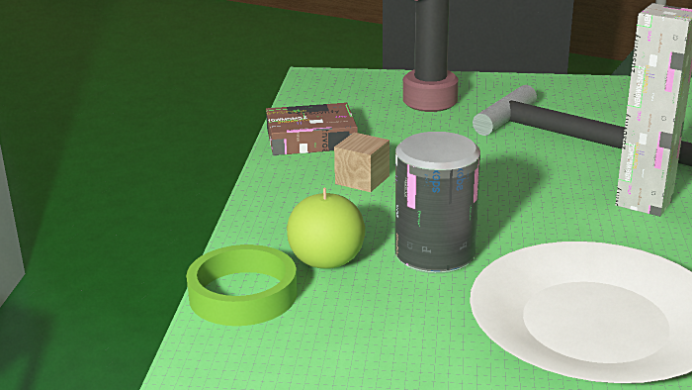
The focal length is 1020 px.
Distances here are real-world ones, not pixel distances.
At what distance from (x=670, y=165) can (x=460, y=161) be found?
24.8 cm

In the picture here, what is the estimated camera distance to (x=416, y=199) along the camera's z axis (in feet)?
2.888

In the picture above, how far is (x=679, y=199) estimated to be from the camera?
1032 mm

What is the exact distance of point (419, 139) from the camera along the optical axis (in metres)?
0.907

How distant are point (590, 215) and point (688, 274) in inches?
6.04

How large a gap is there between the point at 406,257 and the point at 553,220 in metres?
0.173

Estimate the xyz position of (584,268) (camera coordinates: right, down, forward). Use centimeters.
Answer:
(21.1, 6.5, 89.9)

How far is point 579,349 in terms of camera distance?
2.626 ft

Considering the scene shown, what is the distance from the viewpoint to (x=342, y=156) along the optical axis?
105.7 cm

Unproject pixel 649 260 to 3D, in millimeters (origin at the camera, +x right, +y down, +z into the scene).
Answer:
(268, 58, 894)

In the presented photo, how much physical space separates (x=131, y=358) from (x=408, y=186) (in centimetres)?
160.7

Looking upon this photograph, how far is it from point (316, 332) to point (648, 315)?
27.6cm

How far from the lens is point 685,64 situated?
93.7cm

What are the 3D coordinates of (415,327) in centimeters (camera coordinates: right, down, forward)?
(5.7, 10.9, 83.9)

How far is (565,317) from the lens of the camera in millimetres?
841

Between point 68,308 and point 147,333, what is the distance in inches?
9.53

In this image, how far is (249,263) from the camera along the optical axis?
36.07 inches

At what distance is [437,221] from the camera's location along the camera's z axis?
0.883 m
